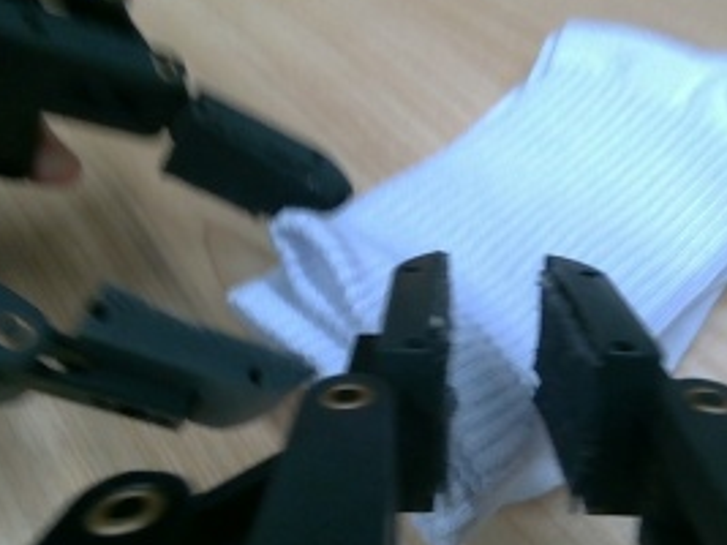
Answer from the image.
Distance from camera to the point at (213,442) minus distance to the point at (671,429): what is it?
a) 0.048 metres
b) 0.029 metres
c) 0.081 metres
d) 0.017 metres
Answer: c
